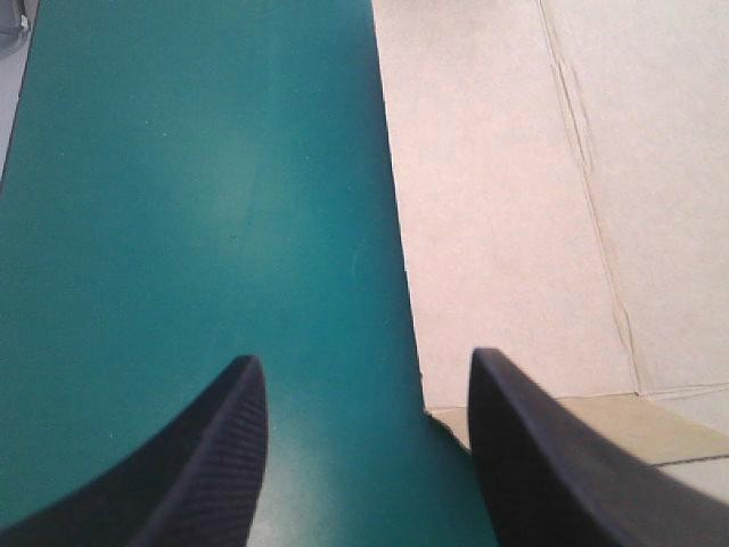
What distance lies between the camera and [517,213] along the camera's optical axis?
0.304 meters

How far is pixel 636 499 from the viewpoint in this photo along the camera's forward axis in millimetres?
65

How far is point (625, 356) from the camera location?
26.6 cm

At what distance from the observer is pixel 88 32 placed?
431 millimetres

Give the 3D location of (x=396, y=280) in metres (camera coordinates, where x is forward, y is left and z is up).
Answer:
(0.304, -0.020, -0.019)

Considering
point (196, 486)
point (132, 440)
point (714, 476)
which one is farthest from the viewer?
point (132, 440)

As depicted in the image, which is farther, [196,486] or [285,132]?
[285,132]

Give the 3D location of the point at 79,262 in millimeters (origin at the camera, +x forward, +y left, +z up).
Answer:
(352, 174, -11)

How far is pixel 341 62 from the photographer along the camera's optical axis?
36.9 cm

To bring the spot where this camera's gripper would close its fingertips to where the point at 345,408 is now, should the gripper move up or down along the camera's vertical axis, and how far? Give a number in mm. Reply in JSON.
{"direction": "down", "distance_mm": 51}

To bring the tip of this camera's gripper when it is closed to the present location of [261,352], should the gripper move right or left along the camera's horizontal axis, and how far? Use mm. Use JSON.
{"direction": "left", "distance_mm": 55}

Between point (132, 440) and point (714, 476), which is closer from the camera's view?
point (714, 476)

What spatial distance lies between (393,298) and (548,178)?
0.107m

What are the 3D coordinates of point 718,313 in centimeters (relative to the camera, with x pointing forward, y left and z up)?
(26.5, -16.6, -3.2)

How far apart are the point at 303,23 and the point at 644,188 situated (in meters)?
0.242

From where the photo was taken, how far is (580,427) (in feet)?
0.277

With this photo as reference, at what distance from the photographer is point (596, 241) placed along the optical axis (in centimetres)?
28.9

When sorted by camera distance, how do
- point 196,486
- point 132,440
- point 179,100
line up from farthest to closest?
point 179,100 > point 132,440 > point 196,486

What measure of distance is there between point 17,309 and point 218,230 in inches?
5.23

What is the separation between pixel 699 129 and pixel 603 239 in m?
0.081

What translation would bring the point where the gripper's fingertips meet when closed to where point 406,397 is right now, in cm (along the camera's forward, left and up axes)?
(16.0, -2.1, -4.4)

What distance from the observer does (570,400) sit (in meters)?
0.261

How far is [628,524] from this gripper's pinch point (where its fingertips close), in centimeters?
6.6

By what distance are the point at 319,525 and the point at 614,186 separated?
226 millimetres

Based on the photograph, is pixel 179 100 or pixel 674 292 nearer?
pixel 674 292

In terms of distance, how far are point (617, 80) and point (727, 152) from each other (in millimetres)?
69

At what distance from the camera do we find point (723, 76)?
30.8cm
